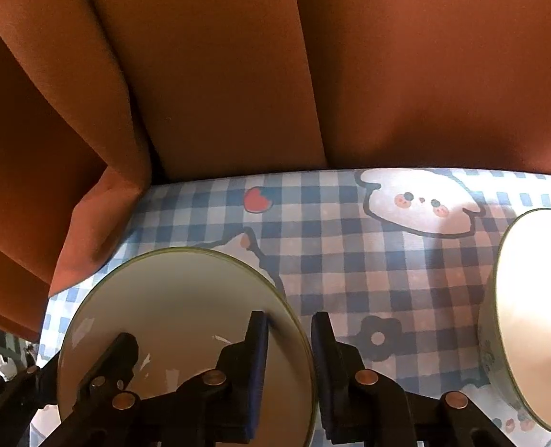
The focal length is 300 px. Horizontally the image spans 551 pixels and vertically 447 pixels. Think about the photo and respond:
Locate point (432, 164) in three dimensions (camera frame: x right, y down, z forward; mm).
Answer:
(137, -54, 230)

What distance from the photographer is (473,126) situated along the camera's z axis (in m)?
0.185

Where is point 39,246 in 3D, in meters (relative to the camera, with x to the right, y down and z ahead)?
(-0.265, 0.019, 0.252)

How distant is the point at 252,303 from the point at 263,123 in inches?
4.85

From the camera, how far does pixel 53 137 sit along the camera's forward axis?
0.773 ft

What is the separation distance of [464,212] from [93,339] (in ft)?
0.870

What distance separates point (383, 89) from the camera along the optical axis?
17.0cm

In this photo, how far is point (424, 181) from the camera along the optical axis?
0.220 metres

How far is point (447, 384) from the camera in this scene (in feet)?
0.447

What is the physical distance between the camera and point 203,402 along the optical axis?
0.210 feet

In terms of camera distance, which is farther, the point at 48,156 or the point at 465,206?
the point at 48,156

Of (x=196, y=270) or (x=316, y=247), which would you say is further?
(x=316, y=247)

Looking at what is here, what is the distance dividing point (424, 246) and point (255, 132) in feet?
0.471

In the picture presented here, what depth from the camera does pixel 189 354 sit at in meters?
0.137

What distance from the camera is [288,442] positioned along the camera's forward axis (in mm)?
86

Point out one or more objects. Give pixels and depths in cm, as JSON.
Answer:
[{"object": "cloth", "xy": [338, 245], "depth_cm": 20.1}]

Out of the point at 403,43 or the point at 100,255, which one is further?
the point at 100,255

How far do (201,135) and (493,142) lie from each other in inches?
9.33
